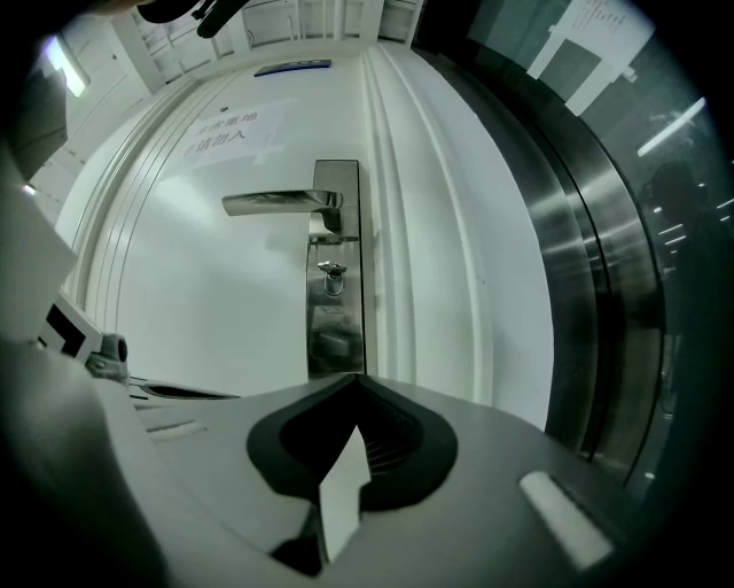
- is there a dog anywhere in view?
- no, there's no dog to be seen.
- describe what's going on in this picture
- a fisheye view looks over a pale gripper towards a closed door with a shiny metal handle and lock plate. a paper sign with chinese writing is stuck on the door, and to the right there's a dark glass panel with a metal frame.
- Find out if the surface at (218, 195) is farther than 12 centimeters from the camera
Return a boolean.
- True
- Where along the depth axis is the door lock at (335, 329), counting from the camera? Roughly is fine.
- 19 centimeters
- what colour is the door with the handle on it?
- white
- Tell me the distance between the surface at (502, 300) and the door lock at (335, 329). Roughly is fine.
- 21 centimeters
